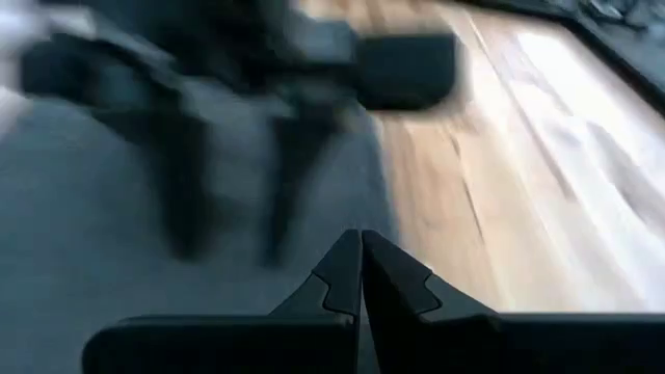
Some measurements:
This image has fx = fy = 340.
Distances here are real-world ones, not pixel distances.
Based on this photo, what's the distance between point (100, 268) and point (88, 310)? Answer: Roughly 1.9 centimeters
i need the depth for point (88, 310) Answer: Roughly 13.8 centimeters
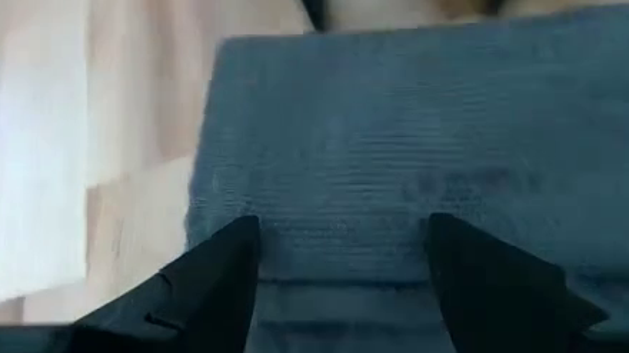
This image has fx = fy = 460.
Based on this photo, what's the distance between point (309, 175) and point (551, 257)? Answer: Roughly 6.1 centimeters
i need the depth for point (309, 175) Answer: Roughly 12.4 centimeters
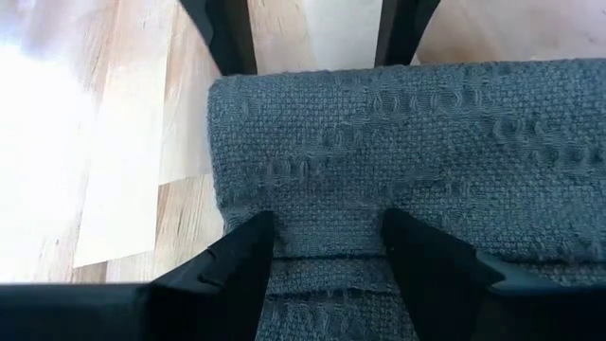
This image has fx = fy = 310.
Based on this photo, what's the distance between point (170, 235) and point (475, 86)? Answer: Roughly 14.0 centimeters
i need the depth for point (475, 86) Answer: Roughly 10.9 centimeters
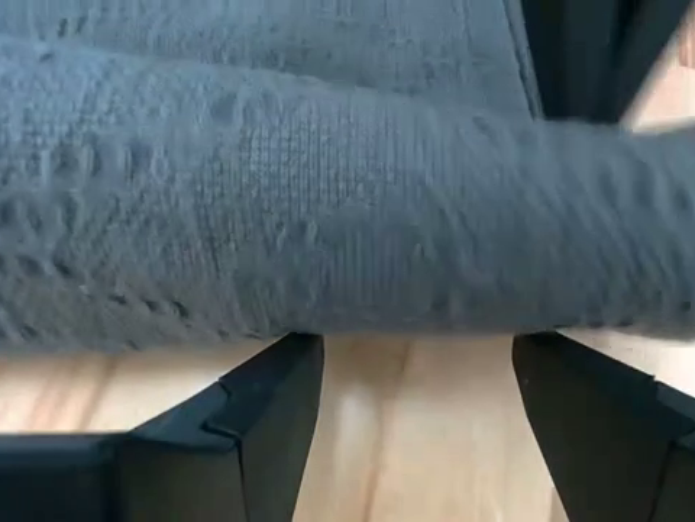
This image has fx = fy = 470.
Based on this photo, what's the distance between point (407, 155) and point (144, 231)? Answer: Roughly 4.8 centimeters
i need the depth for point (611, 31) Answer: Roughly 8.9 centimeters
